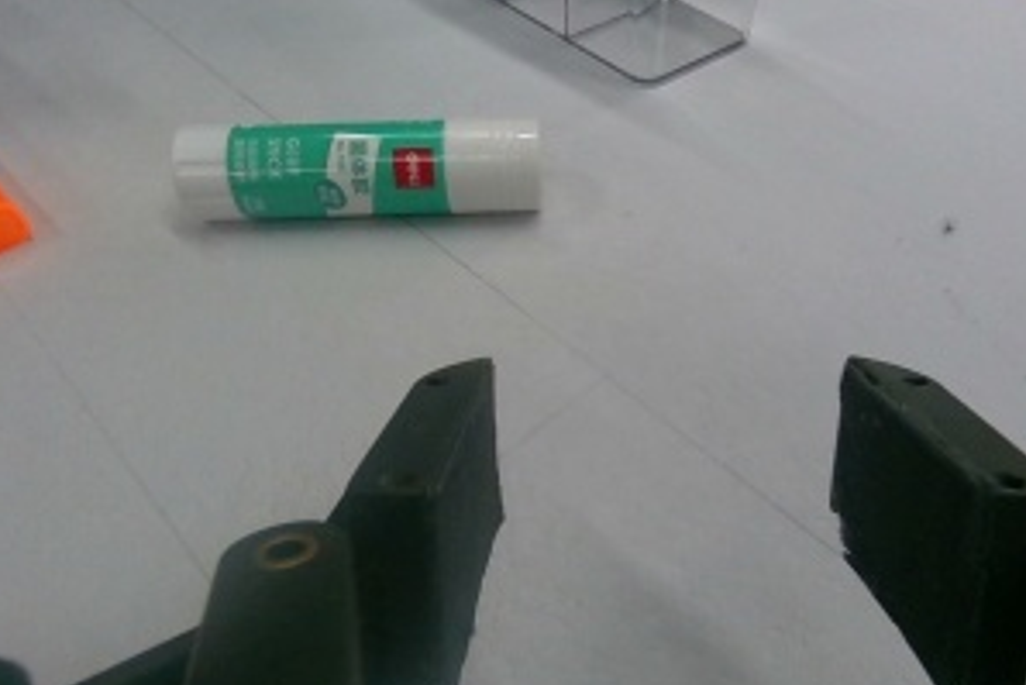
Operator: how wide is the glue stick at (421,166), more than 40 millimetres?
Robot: no
